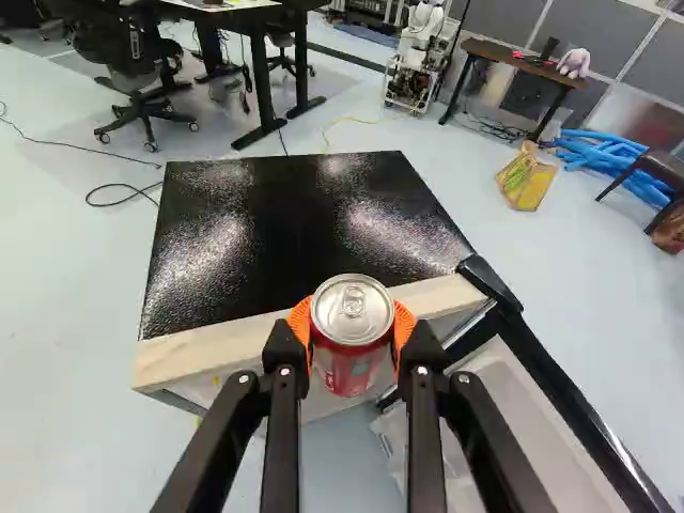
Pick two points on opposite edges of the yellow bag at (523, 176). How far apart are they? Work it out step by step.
Actual size ≈ 40.1 cm
Edge pixels: (508, 163), (546, 195)
Size in pixels = sqrt((546 - 508)^2 + (195 - 163)^2) = 50 px
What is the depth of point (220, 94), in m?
2.388
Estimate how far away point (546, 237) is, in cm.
177.1
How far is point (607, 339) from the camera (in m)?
1.330
